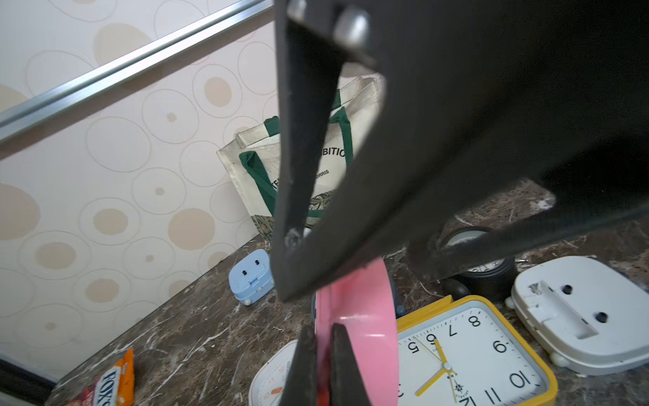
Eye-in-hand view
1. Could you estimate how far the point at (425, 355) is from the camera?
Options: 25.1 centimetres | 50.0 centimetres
25.1 centimetres
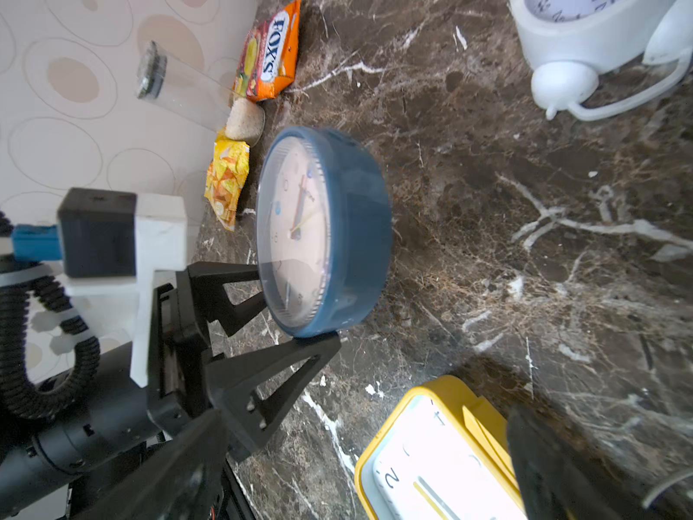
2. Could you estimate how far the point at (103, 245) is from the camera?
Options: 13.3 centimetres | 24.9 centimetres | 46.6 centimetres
13.3 centimetres
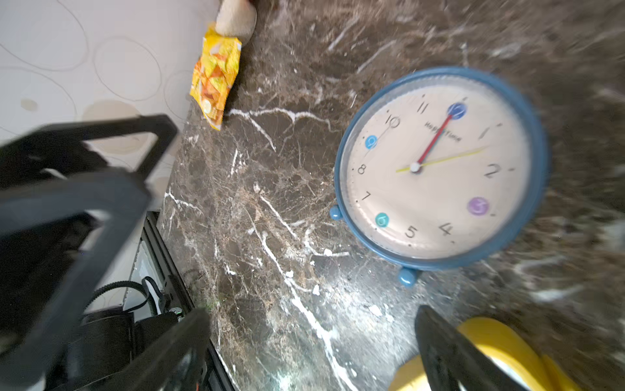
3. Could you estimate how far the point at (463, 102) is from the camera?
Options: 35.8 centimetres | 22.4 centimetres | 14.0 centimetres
14.0 centimetres
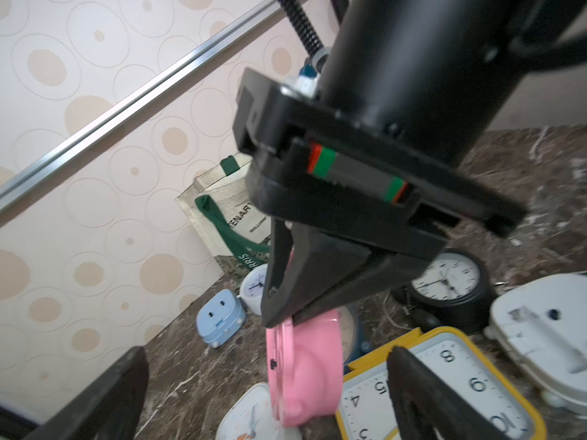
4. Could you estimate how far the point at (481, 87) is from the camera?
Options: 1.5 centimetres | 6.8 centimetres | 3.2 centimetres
6.8 centimetres
